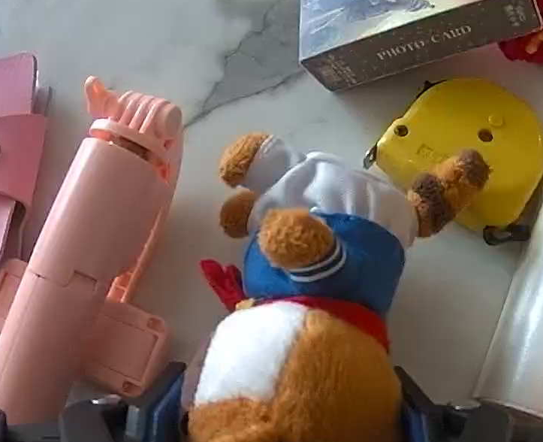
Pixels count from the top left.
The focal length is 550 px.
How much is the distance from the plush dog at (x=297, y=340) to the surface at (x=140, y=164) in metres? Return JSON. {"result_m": 0.088}
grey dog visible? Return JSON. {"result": false}
